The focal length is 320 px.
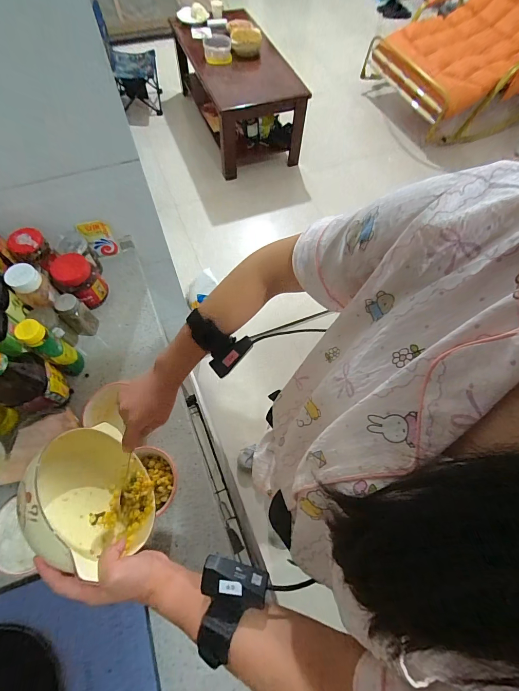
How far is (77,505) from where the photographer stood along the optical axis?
449 mm

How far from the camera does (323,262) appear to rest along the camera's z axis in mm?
334

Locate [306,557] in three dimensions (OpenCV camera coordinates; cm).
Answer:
(5.2, 23.3, 35.2)

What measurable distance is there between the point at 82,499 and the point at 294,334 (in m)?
0.930

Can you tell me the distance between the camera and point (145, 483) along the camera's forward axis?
1.653 feet

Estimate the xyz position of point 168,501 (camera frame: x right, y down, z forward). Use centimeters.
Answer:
(-15.2, 26.2, 53.7)

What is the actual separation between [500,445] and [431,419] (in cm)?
3.8

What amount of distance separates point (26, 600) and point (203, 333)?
1.577 feet

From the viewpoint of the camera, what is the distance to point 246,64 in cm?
167.9

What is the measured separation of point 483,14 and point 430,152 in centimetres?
81.7

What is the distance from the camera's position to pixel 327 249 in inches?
13.00

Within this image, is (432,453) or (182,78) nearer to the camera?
(432,453)

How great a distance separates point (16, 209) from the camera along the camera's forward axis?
0.623 m

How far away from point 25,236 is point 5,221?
0.049 meters

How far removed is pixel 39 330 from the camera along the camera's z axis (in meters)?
0.544

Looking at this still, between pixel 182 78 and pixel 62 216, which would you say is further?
pixel 182 78

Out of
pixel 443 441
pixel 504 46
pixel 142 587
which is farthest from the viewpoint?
pixel 504 46

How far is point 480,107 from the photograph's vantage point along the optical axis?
1.825 metres

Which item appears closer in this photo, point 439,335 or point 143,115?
point 439,335

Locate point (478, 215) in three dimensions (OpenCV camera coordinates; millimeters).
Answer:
(144, -86, 212)

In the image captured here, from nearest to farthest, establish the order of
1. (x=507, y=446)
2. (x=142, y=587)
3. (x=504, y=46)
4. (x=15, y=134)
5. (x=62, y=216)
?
1. (x=507, y=446)
2. (x=142, y=587)
3. (x=15, y=134)
4. (x=62, y=216)
5. (x=504, y=46)

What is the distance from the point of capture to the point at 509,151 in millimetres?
2035

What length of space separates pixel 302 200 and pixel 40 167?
1.822 m
